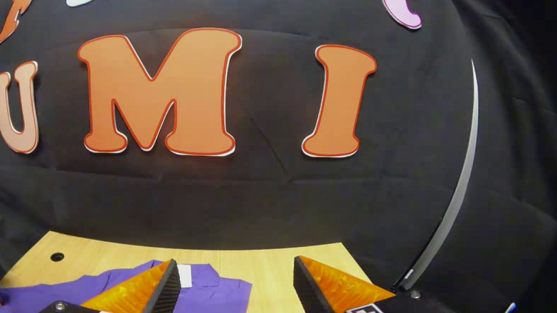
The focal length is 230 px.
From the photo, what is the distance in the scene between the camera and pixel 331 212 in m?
0.66

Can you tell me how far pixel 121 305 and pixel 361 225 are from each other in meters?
0.77

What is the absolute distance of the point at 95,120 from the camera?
0.37 metres

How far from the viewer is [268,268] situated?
23.42 inches

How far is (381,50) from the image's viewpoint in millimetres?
485

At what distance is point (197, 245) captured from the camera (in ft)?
2.00

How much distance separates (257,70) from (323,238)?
1.995ft

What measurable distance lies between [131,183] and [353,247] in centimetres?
76.2

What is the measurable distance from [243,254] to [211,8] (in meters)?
0.75

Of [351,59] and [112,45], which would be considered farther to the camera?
[351,59]

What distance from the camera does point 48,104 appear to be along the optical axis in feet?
1.04

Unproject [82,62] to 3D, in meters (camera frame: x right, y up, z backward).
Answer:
(-0.398, 0.244, -0.313)

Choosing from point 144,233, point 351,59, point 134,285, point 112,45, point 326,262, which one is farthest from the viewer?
point 326,262

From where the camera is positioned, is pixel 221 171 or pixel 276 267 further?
pixel 276 267

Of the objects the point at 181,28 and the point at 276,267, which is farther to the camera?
the point at 276,267

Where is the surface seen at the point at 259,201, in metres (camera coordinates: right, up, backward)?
(-0.047, -0.132, -0.579)

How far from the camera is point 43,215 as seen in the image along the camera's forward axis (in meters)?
0.41

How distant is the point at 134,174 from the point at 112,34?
375 millimetres

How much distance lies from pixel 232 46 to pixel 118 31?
246mm

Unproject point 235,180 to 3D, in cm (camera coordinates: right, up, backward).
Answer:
(-10.2, -6.4, -53.2)

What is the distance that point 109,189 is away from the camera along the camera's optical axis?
45.6 cm

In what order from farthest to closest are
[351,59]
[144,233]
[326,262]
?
[326,262], [144,233], [351,59]

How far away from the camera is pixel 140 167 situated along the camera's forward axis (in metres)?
0.45
